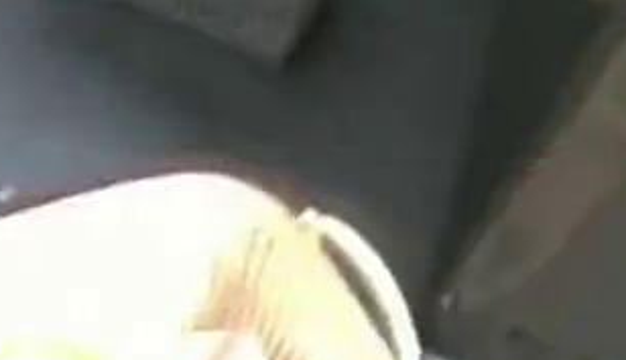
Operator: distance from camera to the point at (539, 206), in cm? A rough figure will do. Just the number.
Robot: 48
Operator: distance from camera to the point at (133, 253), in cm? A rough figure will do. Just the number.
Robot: 50
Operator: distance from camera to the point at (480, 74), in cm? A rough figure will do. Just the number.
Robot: 103
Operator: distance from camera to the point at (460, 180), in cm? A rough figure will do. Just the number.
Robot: 88
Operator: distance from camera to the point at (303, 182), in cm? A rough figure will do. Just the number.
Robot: 83
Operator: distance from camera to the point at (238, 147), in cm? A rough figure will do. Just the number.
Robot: 84
